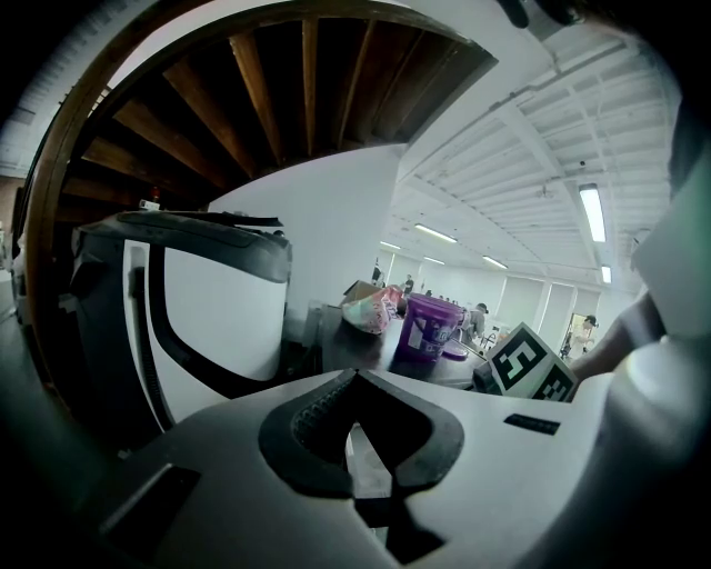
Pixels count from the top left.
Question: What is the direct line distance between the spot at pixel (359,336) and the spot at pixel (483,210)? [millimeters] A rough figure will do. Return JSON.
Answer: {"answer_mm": 3351}

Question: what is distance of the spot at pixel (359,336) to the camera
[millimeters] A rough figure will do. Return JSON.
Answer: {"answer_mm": 507}

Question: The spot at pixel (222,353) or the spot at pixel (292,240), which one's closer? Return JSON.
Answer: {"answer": "spot at pixel (222,353)"}

